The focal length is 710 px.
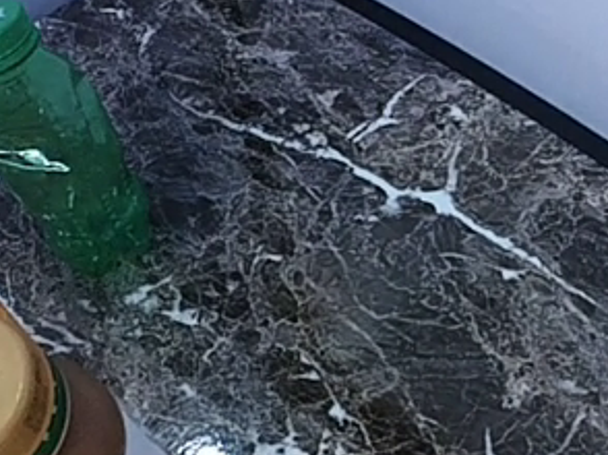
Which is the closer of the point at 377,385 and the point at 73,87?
the point at 73,87

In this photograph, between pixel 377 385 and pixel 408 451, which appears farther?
pixel 377 385

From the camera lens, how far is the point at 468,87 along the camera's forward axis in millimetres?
427

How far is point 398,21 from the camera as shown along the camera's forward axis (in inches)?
19.19

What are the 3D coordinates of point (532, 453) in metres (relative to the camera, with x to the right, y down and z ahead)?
(0.100, 0.101, 0.293)

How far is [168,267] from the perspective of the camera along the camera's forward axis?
1.237 feet

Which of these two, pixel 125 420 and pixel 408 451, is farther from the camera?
pixel 408 451

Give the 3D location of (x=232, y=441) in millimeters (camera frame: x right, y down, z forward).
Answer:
(-34, 97, 316)

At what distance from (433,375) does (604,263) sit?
11.0 centimetres

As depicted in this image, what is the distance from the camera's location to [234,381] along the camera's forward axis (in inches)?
13.13

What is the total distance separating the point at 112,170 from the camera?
0.332 metres

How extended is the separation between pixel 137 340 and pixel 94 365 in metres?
0.026

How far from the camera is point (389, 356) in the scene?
0.330m

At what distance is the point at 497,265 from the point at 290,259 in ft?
0.350

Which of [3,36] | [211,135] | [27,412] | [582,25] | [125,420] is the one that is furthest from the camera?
[211,135]

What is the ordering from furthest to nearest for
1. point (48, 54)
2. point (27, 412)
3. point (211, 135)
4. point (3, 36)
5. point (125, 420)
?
point (211, 135)
point (48, 54)
point (3, 36)
point (125, 420)
point (27, 412)

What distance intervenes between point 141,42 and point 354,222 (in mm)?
228

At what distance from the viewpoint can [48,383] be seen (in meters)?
0.161

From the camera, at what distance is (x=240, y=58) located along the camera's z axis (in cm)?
46.8

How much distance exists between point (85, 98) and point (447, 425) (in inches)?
8.65

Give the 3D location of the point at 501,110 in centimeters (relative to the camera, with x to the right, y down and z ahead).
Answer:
(11.8, -7.2, 41.4)

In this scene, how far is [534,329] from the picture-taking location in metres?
0.328

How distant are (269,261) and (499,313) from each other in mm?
121
